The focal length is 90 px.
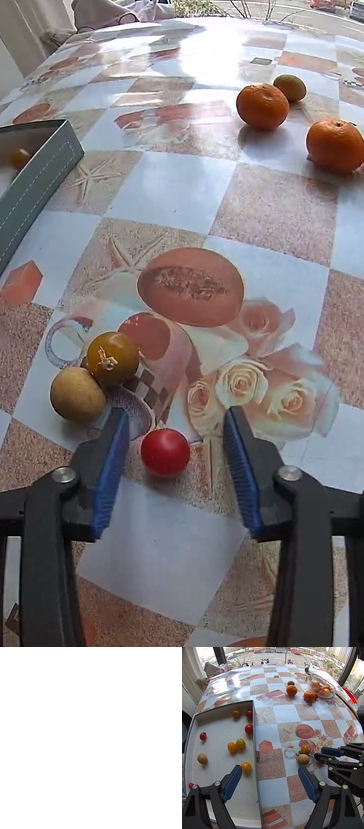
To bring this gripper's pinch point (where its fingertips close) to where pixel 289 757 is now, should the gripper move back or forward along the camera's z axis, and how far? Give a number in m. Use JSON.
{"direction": "forward", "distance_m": 0.055}

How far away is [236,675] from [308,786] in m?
0.52

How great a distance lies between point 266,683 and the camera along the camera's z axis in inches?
11.54

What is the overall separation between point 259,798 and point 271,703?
0.25 m

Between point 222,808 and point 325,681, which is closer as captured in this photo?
point 222,808

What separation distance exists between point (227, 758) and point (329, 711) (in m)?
0.34

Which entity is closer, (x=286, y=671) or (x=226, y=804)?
(x=226, y=804)

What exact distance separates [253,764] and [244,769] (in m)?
0.03

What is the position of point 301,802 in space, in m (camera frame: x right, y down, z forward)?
(0.063, 0.137, 0.142)

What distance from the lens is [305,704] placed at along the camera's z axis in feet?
0.82

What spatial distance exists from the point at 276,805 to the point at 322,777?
0.12m

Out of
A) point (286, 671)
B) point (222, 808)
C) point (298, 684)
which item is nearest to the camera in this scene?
point (222, 808)

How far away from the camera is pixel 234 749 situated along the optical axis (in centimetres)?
17.1

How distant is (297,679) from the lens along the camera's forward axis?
0.31m

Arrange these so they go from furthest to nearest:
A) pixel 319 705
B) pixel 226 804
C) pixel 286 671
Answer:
pixel 286 671, pixel 319 705, pixel 226 804

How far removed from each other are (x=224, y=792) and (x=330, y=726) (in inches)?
11.21

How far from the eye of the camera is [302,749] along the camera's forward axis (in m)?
0.18

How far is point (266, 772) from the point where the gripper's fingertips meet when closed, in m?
0.05

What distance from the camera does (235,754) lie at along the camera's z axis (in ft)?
0.59

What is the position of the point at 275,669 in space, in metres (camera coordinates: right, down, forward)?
(0.016, -0.364, 0.353)

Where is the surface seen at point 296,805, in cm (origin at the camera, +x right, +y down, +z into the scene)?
(5.1, 14.4, 13.9)

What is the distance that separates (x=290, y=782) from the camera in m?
0.16

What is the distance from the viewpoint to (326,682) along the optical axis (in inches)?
10.55

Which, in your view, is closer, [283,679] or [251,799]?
[251,799]

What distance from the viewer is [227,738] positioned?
19.4cm

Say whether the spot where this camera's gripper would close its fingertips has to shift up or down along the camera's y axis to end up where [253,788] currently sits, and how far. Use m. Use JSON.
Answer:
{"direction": "down", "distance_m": 0.060}

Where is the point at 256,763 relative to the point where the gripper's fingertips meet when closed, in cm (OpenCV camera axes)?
(-2.8, 0.7, 3.4)
